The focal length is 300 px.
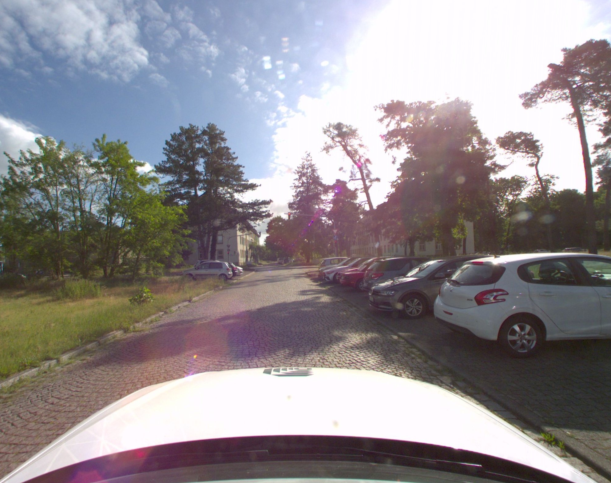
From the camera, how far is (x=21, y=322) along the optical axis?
7.07 meters

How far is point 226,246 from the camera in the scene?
2749 inches

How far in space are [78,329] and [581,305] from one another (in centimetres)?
904

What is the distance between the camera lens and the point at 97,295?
39.6 feet

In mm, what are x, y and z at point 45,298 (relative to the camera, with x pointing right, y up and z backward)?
(-11447, -2472, -12155)

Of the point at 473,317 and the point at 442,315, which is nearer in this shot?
the point at 473,317

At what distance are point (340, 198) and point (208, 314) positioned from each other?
55.6 metres

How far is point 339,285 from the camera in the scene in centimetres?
1592

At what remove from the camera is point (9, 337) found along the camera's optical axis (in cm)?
513

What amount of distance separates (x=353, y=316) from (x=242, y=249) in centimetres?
7301

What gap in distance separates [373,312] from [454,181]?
16874 millimetres

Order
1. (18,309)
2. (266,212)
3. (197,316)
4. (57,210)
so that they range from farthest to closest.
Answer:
(266,212) → (57,210) → (18,309) → (197,316)

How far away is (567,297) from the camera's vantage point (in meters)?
4.68

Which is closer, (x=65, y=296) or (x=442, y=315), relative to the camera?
(x=442, y=315)

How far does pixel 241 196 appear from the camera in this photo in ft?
146

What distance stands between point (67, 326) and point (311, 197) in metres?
57.3

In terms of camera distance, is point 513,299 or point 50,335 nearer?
point 513,299

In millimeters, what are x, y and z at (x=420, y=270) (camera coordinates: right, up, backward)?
(2987, -774, -8098)

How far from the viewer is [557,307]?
4.66 m

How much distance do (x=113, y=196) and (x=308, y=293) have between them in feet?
53.5

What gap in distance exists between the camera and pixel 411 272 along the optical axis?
8.85m

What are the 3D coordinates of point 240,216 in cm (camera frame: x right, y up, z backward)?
(-882, 321, -3909)

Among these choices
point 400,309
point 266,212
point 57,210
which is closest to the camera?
point 400,309
